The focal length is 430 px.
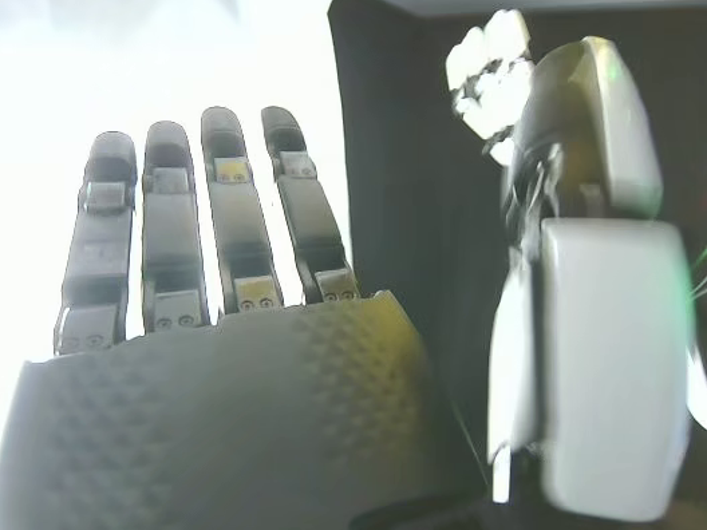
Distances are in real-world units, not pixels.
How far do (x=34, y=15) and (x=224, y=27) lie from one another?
0.177m

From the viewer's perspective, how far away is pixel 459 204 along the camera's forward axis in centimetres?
73.8

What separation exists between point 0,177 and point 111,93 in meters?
0.121

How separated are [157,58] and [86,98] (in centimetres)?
8.0

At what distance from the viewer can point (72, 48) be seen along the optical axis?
1.195 feet

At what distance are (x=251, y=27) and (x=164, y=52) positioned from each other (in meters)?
0.108

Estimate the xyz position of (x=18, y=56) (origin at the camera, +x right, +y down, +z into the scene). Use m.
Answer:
(-0.274, -0.171, 0.337)

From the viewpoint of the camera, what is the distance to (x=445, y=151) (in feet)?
2.403

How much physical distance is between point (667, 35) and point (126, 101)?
751 millimetres

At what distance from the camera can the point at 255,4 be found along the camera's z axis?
47.6 cm

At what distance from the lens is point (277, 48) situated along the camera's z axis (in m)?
0.502

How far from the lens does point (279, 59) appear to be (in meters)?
0.505

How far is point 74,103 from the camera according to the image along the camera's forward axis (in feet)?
1.213

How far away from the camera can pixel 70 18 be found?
14.20 inches

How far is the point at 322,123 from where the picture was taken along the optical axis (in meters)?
0.563

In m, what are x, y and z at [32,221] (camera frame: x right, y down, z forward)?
(-0.281, -0.039, 0.361)

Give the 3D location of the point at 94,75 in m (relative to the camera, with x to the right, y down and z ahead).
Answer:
(-0.232, -0.171, 0.378)
